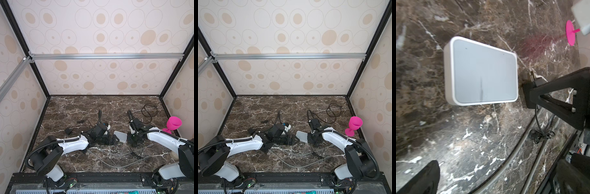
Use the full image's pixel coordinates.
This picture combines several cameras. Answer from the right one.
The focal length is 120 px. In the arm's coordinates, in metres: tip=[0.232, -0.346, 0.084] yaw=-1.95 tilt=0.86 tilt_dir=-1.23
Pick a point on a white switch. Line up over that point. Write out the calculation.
White switch: at (483, 73)
Going straight down, the gripper lands at: (456, 145)
Error right in the picture ≈ 0.023 m
Error up in the picture ≈ 0.081 m
Picture right, in the arm's axes = (cos(yaw), sin(yaw)) = (cos(-1.95), sin(-1.95)) = (-0.370, -0.929)
Picture up, in the arm's axes = (-sin(yaw), cos(yaw)) = (0.929, -0.370)
Move = error right × picture right + error up × picture up = 0.023 × (-0.370, -0.929) + 0.081 × (0.929, -0.370) = (0.067, -0.051) m
Target = tip + move = (0.232, -0.346) + (0.067, -0.051) = (0.299, -0.397) m
Distance to move = √(0.067² + (-0.051)²) = 0.084 m
Lined up to begin with (within 0.02 m)? 0.084 ≥ 0.02, so no
